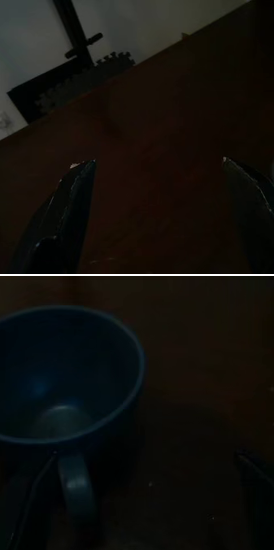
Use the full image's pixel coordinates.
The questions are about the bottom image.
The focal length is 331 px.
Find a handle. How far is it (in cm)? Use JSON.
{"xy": [76, 489], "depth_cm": 12.5}
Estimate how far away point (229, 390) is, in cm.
23.5
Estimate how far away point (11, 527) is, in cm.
7.1
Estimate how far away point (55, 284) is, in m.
0.349
